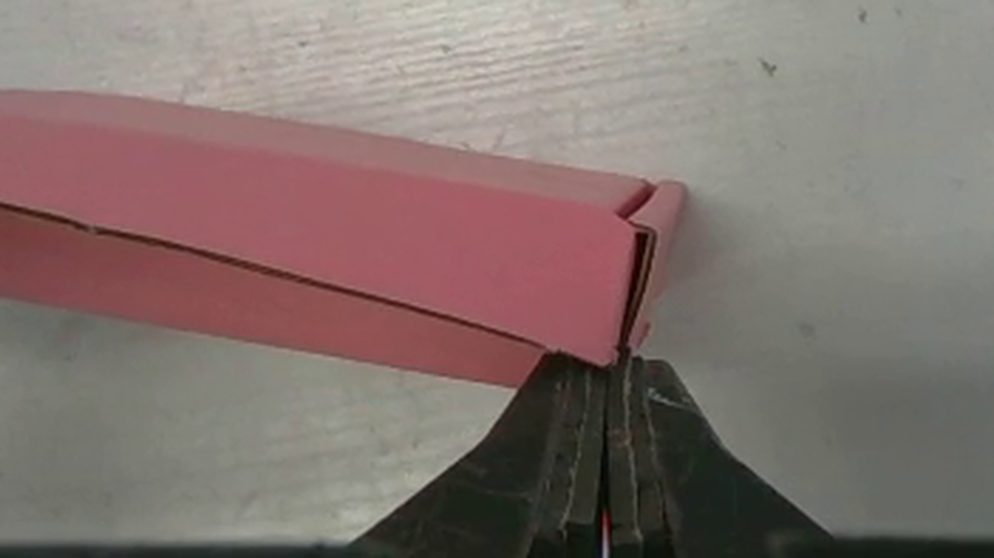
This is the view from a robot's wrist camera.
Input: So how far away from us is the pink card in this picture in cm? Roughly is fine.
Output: 14 centimeters
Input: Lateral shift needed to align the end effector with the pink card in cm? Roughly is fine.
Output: left: 3 centimeters
